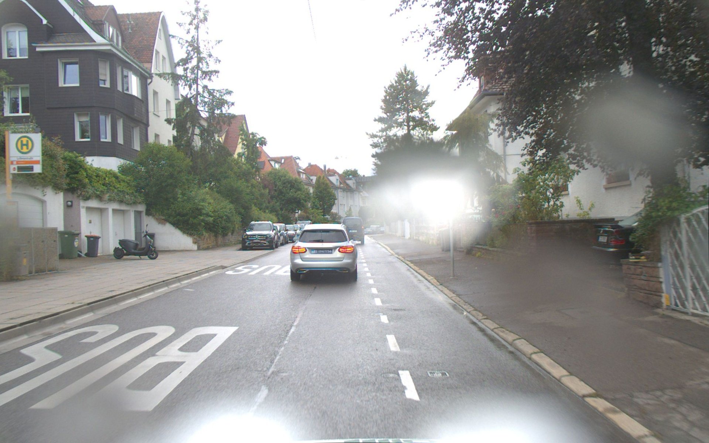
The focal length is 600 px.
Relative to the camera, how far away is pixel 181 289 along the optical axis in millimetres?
13036

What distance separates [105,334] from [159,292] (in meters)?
4.64

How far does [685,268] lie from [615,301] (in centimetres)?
114

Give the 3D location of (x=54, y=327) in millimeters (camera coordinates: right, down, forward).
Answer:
(-4334, 1477, 8435)

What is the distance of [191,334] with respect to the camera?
8045 millimetres

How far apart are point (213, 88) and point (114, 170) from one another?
13423 millimetres

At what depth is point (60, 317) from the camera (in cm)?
866

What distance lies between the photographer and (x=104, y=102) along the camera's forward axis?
115 feet

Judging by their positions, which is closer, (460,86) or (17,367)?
(17,367)

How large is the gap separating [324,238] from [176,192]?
2177 centimetres

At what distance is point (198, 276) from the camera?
1615cm

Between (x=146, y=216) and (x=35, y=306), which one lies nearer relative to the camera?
(x=35, y=306)

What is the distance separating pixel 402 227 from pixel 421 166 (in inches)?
547

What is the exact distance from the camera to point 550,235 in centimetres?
1427

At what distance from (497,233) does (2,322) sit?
14.7 m

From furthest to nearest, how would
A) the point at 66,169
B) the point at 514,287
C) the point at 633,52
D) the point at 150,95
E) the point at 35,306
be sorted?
the point at 150,95 → the point at 66,169 → the point at 514,287 → the point at 35,306 → the point at 633,52

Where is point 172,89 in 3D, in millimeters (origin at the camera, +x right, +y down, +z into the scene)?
(-14871, -9731, 47204)

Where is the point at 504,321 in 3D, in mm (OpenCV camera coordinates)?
(2091, 1432, 8631)

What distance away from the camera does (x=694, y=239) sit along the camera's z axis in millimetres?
7850

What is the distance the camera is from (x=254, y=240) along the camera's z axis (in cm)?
3415

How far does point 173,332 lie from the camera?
817 centimetres

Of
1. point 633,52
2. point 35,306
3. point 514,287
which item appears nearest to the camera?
point 633,52

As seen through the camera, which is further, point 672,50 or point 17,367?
point 672,50
